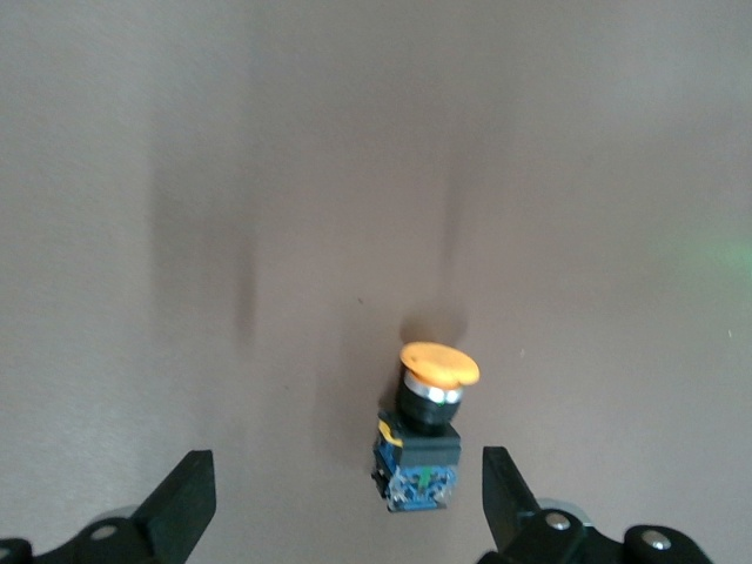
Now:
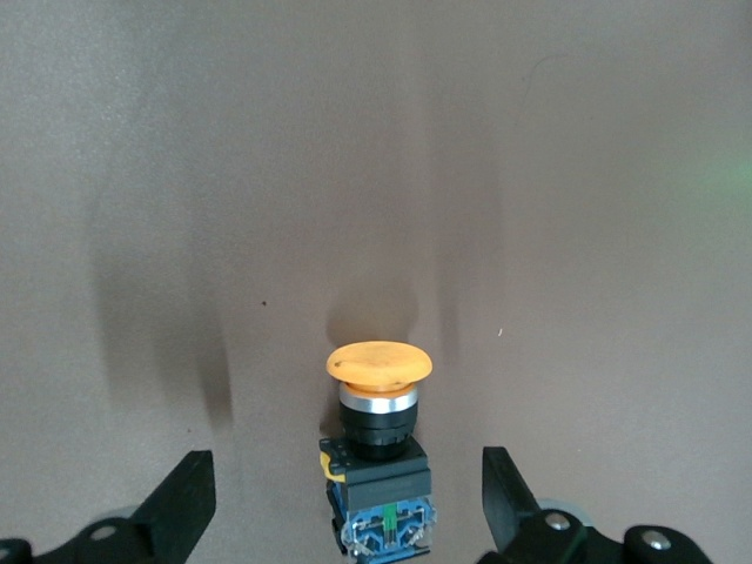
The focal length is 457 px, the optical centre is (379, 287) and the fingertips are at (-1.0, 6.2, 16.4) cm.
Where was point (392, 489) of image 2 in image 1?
[431, 456]
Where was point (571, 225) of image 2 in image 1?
[592, 279]
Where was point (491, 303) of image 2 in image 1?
[521, 330]
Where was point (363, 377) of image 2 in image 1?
[432, 373]
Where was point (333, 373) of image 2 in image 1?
[407, 363]
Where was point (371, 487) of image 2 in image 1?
[417, 452]
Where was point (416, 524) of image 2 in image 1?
[441, 485]
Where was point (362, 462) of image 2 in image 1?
[412, 433]
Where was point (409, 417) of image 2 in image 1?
[453, 407]
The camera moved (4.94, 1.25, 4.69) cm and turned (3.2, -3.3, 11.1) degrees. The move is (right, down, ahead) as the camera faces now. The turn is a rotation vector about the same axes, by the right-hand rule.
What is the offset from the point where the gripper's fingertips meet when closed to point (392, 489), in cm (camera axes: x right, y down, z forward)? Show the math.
In image 1: (431, 456)
Lens distortion: small
With the camera's turn undone = (431, 456) rotated by (-3.2, 3.3, -11.1) degrees = (494, 471)
Disparity in x = 494 - 392 = 102 px
Pixels from centre = 494 - 379 = 115 px
Depth = (focal length * move right - pixels from centre * move ahead) / disparity = (457 * 4.94 - 115 * 4.69) / 102 = (2257.58 - 539.35) / 102 = 1718.23 / 102 = 16.8 cm
Right of the camera = (x - centre x) * depth / focal length = (392 - 379) * 16.8 / 457 = 0.5 cm
Down from the camera = (y - centre y) * depth / focal length = (489 - 287) * 16.8 / 457 = 7.4 cm
From the fingertips = (right, down, depth) - fingertips = (0.5, 7.4, 16.8) - (-1.0, 6.2, 16.4) = (1.5, 1.2, 0.4) cm
Between the fingers? maybe
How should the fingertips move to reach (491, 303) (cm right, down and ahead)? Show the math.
In image 1: (521, 330)
Lens distortion: small
With the camera's turn undone = (521, 330) rotated by (-3.2, 3.3, -11.1) degrees = (559, 325)
Disparity in x = 559 - 491 = 68 px
Pixels from centre = 559 - 379 = 180 px
Depth = (focal length * move right - pixels from centre * move ahead) / disparity = (457 * 4.94 - 180 * 4.69) / 68 = (2257.58 - 844.2) / 68 = 1413.38 / 68 = 20.8 cm
Right of the camera = (x - centre x) * depth / focal length = (491 - 379) * 20.8 / 457 = 5.1 cm
Down from the camera = (y - centre y) * depth / focal length = (303 - 287) * 20.8 / 457 = 0.7 cm
From the fingertips = (right, down, depth) - fingertips = (5.1, 0.7, 20.8) - (-1.0, 6.2, 16.4) = (6.1, -5.5, 4.4) cm
Between the fingers? no
